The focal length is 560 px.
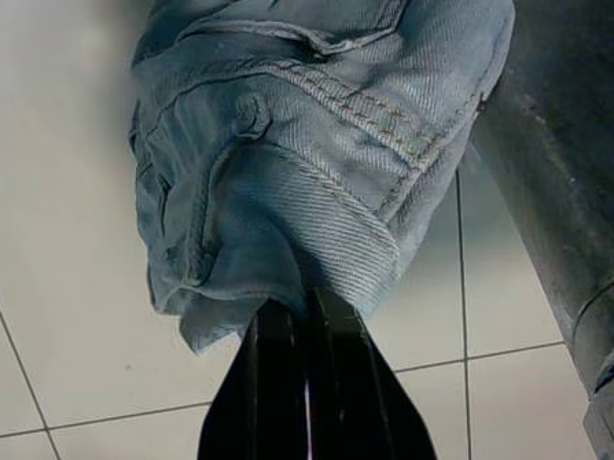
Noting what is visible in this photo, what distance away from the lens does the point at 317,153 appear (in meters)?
0.139

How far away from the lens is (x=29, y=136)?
56.6cm

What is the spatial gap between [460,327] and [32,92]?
561 mm

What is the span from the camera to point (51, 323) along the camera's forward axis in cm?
66.5

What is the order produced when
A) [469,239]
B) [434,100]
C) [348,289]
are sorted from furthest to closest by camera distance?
[469,239] → [434,100] → [348,289]

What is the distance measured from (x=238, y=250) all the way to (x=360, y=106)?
53mm

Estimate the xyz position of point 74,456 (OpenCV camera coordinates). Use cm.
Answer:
(-32.1, 31.4, 74.1)

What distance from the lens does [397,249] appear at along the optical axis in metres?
0.141

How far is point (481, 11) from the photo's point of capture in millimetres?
190

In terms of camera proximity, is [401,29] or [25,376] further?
[25,376]

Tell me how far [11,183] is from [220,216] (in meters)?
0.544

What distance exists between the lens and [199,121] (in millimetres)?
161

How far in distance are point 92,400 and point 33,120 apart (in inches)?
14.64

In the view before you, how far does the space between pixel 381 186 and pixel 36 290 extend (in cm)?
61.4

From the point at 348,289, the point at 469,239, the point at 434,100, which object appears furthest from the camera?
the point at 469,239

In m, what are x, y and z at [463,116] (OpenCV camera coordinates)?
(0.048, -0.035, 0.178)

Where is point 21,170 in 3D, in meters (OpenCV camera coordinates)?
(-0.310, -0.064, 0.581)

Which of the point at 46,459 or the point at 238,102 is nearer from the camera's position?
the point at 238,102

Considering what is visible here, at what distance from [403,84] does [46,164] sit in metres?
0.514

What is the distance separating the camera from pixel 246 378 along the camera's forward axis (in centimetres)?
8.2

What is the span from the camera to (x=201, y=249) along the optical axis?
0.138 metres

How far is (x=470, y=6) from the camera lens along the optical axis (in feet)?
0.620
